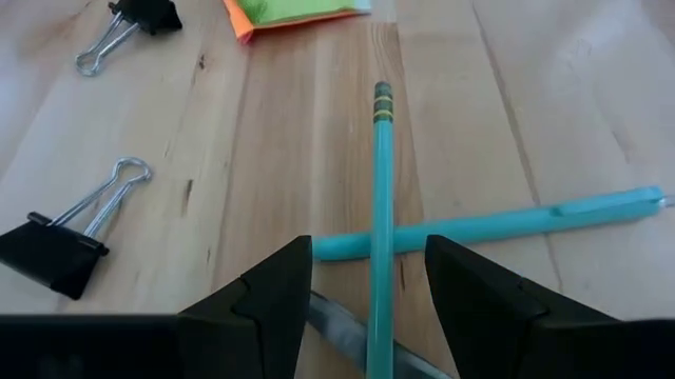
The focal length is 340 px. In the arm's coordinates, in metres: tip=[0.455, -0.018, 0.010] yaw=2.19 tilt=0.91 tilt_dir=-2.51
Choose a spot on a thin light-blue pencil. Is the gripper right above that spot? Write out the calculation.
Thin light-blue pencil: at (380, 222)
Spot straight below the gripper: (369, 263)
Gap right in the image ≈ 0.004 m
Gap up in the image ≈ 0.014 m
Image right, in the arm's axes = (cos(yaw), sin(yaw)) = (cos(2.19), sin(2.19)) = (-0.580, 0.814)
Image up, in the arm's axes = (-sin(yaw), cos(yaw)) = (-0.814, -0.580)
Move = gap right * image right + gap up * image up = 0.004 * (-0.580, 0.814) + 0.014 * (-0.814, -0.580) = (-0.014, -0.005) m
New position = tip + move = (0.455, -0.018) + (-0.014, -0.005) = (0.441, -0.023) m
Distance to move = sqrt((-0.014)^2 + (-0.005)^2) = 0.015 m
Lined up (within 0.02 m)? 0.015 < 0.02, so yes
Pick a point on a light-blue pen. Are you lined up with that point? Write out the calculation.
Light-blue pen: at (496, 225)
Spot straight below the gripper: (369, 263)
Gap right in the image ≈ 0.046 m
Gap up in the image ≈ 0.013 m
Image right, in the arm's axes = (cos(yaw), sin(yaw)) = (cos(2.19), sin(2.19)) = (-0.580, 0.814)
Image up, in the arm's axes = (-sin(yaw), cos(yaw)) = (-0.814, -0.580)
Move = gap right * image right + gap up * image up = 0.046 * (-0.580, 0.814) + 0.013 * (-0.814, -0.580) = (-0.037, 0.030) m
New position = tip + move = (0.455, -0.018) + (-0.037, 0.030) = (0.418, 0.012) m
Distance to move = sqrt((-0.037)^2 + 0.030^2) = 0.048 m
Lined up (within 0.02 m)? 0.048 >= 0.02, so no
